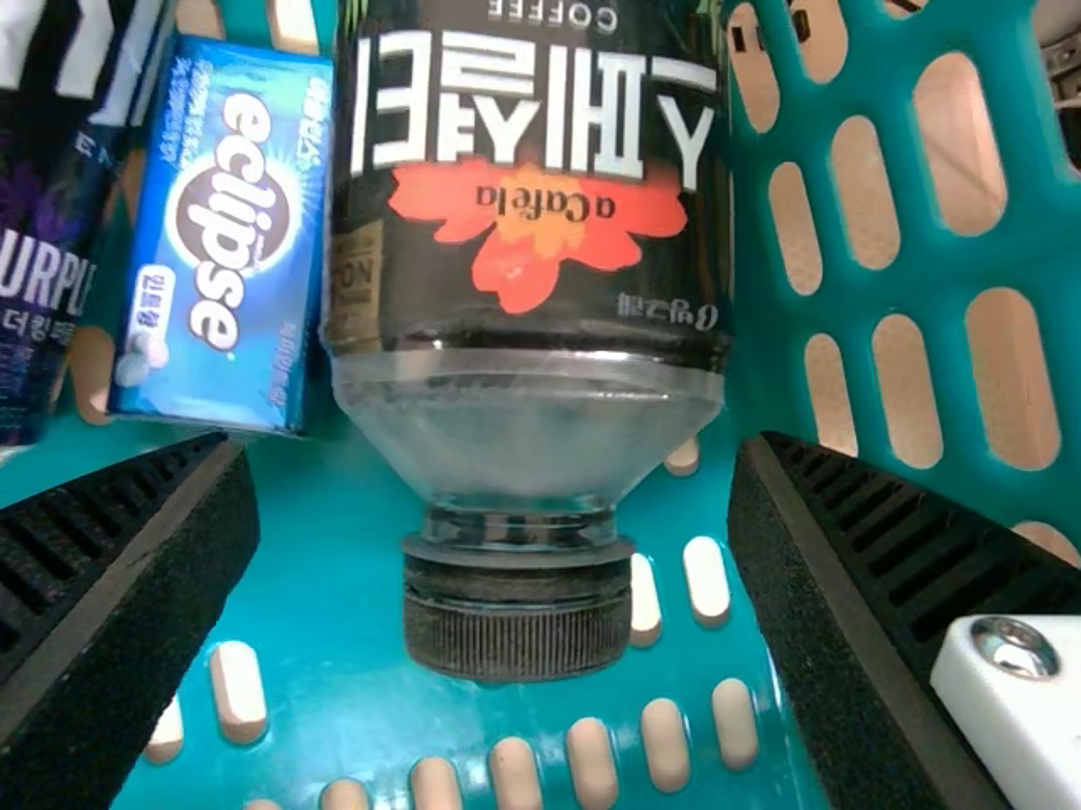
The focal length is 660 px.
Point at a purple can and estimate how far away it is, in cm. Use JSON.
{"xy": [76, 59], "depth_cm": 10.5}
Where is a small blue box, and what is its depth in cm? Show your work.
Pixel: (227, 245)
Edges: (204, 423), (256, 50)
Span in the image = √((256 - 204)² + (423 - 50)²) = 377 px
True span ≈ 7.3 cm
Distance from the camera = focal length × true span / span in the image = 660 × 7.3 / 377 = 12.8 cm
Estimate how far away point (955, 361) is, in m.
0.096
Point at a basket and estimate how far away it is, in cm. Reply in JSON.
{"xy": [301, 709], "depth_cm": 14.4}
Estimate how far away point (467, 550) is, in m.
0.100
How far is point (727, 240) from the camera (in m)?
0.102
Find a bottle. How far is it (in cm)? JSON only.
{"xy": [527, 336], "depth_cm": 8.7}
